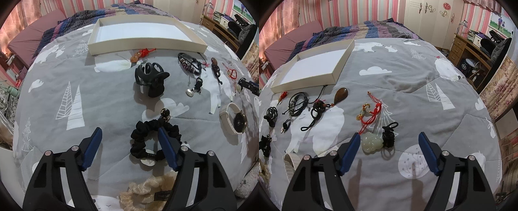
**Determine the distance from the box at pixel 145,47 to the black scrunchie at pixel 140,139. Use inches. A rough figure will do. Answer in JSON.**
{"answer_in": 8}

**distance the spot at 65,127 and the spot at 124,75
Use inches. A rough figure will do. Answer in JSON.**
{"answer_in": 5}

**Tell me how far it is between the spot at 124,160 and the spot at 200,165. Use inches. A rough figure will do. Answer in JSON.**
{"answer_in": 4}

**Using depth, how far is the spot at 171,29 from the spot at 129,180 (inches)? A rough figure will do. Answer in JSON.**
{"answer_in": 18}

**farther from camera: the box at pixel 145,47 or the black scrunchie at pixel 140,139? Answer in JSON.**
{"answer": "box"}

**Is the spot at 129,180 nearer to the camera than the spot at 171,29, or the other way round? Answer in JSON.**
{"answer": "spot at 129,180"}

